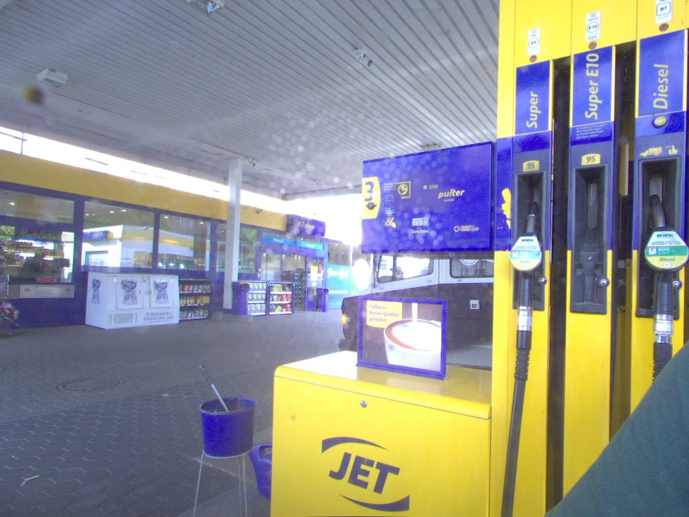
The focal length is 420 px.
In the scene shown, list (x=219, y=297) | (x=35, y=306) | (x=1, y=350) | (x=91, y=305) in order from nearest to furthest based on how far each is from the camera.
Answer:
(x=1, y=350) < (x=35, y=306) < (x=91, y=305) < (x=219, y=297)

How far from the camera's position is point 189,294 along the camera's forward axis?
39.8 feet

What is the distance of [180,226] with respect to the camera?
15.1m

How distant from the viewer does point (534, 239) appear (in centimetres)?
109

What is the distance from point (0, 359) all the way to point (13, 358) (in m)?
0.15

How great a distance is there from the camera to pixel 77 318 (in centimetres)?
982

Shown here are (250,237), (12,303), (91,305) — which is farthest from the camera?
(250,237)

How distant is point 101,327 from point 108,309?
0.48 metres

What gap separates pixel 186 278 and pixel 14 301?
12.4 ft

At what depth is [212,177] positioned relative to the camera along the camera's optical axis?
14766 millimetres

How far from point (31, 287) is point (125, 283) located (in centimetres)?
176

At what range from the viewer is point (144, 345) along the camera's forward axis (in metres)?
8.14

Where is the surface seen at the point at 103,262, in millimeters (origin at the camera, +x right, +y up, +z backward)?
(-6157, -109, -10927)

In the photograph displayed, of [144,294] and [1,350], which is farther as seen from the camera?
[144,294]

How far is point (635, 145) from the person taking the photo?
1027 mm

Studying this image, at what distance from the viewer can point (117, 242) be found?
50.0 feet

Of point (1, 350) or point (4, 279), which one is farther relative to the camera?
point (4, 279)

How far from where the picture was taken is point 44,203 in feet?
33.2

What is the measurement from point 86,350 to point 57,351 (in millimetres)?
417

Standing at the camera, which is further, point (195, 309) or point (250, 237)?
point (250, 237)

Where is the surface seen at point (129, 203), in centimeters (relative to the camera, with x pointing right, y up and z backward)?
(-542, 131, -1081)

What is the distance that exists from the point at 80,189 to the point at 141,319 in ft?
10.4

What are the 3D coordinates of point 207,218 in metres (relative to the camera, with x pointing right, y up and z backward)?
(-4.10, 1.14, -12.76)
